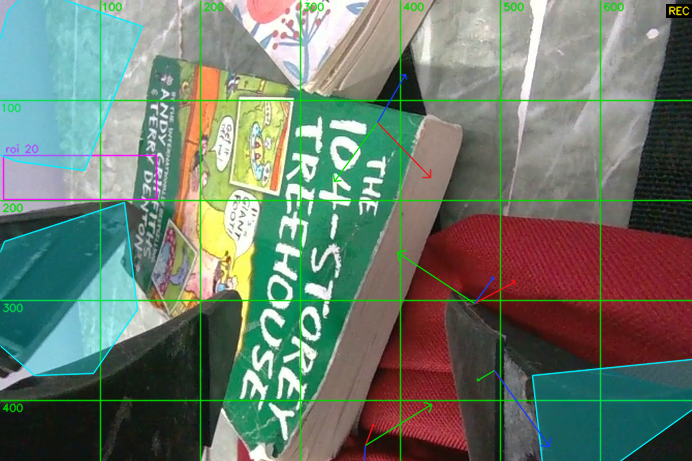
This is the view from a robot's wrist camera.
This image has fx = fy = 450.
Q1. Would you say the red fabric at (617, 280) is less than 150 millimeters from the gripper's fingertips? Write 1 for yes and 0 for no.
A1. 1

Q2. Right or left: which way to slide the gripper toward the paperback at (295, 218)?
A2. Left.

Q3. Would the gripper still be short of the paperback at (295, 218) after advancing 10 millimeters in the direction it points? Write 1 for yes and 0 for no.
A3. 1

